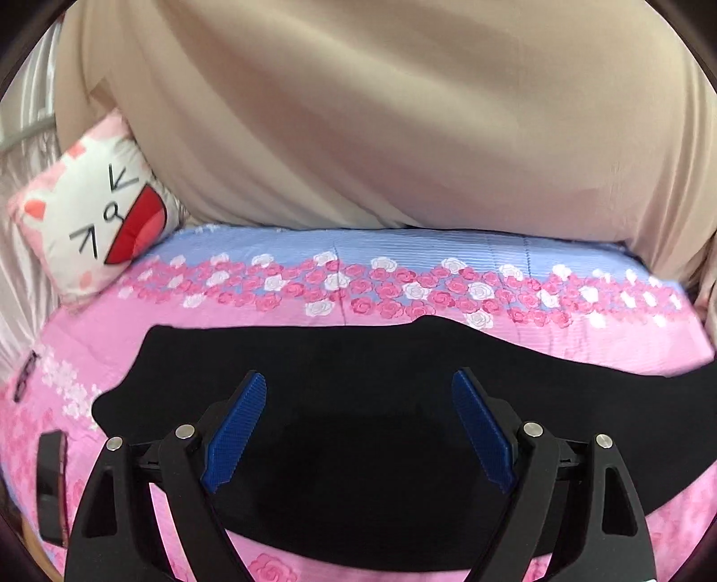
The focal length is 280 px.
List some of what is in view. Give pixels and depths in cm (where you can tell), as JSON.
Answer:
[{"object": "bedspread", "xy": [313, 287], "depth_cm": 36.8}, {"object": "pants", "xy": [403, 357], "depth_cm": 24.1}, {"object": "cat-face pillow", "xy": [97, 215]}, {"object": "bed", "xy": [515, 328], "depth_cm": 29.3}]

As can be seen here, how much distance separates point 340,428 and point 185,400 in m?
0.153

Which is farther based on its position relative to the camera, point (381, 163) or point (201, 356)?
point (381, 163)

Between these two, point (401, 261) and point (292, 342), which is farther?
point (401, 261)

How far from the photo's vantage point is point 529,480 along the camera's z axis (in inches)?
1.92

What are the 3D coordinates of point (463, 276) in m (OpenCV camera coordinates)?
(0.147, -0.035, 0.374)

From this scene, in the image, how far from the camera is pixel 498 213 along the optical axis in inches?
14.40

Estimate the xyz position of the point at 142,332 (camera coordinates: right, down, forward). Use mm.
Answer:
(-310, 45, 306)

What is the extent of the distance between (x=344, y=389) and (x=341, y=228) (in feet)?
1.085

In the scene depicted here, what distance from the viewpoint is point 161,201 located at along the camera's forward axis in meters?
0.455

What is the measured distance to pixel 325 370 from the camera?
0.240m

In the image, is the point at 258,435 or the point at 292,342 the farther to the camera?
the point at 292,342

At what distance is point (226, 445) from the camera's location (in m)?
0.074

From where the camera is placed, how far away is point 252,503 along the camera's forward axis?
0.152 m

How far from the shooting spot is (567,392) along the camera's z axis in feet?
0.663

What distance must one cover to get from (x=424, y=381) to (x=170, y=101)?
22.67 inches

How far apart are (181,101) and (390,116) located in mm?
360

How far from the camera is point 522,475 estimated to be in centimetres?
5.4
